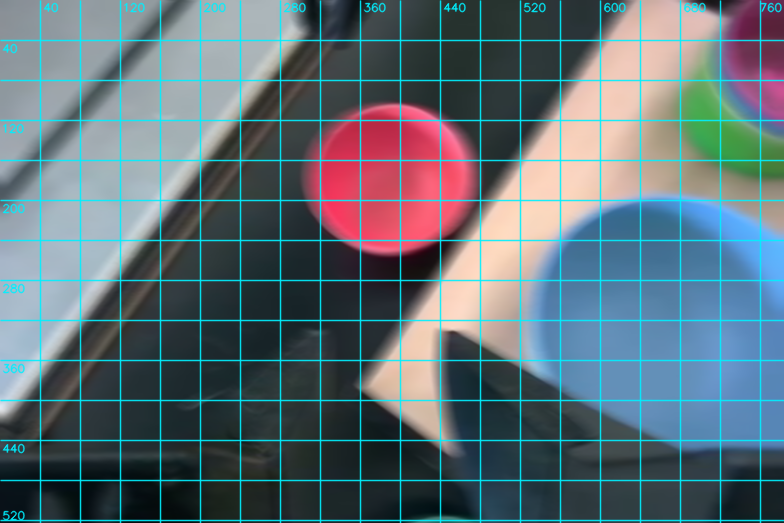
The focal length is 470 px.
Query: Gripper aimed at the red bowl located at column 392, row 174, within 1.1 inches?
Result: No.
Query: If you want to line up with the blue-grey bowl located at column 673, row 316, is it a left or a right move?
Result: Right.
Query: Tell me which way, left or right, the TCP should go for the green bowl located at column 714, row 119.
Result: Right.
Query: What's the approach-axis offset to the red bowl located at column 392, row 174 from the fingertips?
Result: 16.1 inches.
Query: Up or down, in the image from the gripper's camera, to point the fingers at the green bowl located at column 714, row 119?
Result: Up.
